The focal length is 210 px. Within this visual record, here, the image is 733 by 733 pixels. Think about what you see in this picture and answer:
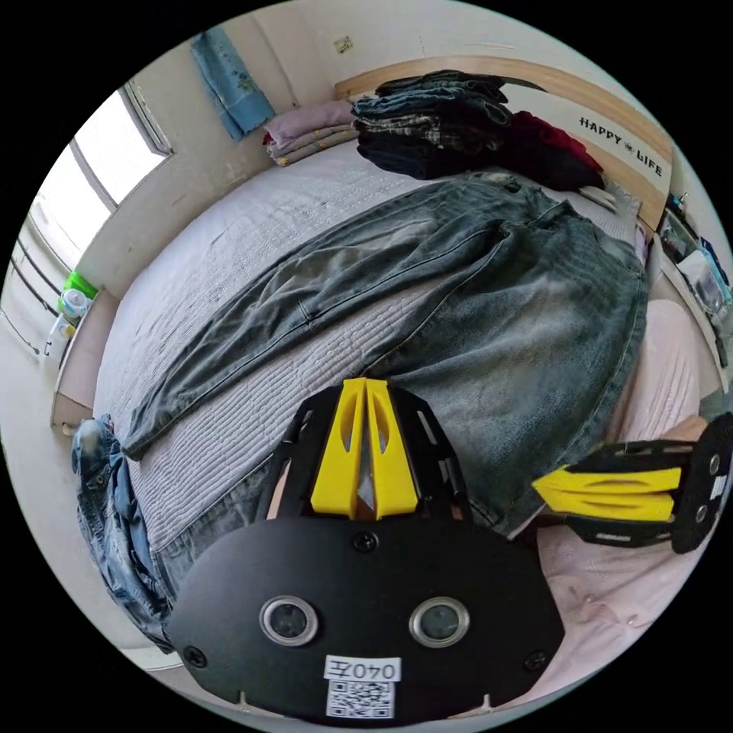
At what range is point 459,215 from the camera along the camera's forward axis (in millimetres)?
327

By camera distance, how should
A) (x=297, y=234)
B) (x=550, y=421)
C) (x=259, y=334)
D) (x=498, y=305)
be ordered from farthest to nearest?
(x=297, y=234) → (x=259, y=334) → (x=498, y=305) → (x=550, y=421)

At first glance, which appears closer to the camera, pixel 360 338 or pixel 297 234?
pixel 360 338

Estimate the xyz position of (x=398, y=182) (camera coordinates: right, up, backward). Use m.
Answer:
(0.081, 0.555, -0.478)

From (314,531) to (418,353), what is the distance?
0.705 feet

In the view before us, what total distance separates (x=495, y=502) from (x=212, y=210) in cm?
200.2

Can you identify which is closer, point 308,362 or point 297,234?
point 308,362

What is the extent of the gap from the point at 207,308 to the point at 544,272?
68.6 cm

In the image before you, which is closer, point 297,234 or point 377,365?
point 377,365

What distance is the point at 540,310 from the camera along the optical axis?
22.9 cm

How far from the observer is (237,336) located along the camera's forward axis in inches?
12.01

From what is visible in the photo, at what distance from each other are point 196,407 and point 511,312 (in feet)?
1.627

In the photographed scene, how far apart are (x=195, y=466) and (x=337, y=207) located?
0.658 m

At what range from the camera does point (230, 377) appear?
0.289 m

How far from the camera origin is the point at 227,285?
437 millimetres

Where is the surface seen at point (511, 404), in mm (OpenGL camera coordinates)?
(150, -33, -200)

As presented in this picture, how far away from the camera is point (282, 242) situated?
0.452m

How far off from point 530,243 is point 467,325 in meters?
0.216

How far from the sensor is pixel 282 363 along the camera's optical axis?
28.3 cm

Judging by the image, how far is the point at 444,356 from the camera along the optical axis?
236 millimetres

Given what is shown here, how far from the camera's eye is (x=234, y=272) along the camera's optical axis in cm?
45.4

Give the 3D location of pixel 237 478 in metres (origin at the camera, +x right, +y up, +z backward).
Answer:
(-0.161, -0.127, -0.213)

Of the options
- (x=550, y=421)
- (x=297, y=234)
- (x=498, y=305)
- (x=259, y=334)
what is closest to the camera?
(x=550, y=421)
